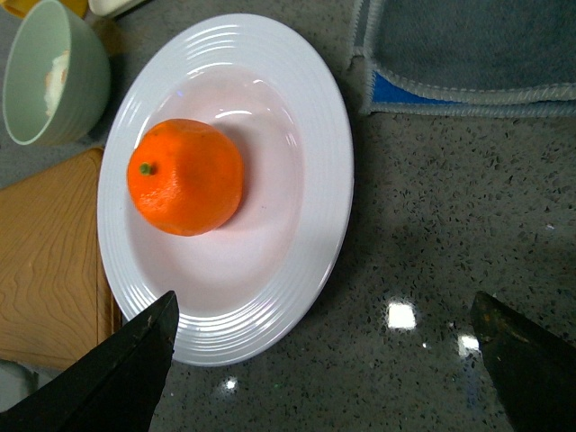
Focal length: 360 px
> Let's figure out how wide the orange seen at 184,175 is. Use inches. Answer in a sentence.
Measured across, the orange seen at 184,175 comes to 2.8 inches.
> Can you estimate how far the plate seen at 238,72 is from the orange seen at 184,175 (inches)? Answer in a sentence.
distance from the orange seen at 184,175 to the plate seen at 238,72 is roughly 3.3 inches
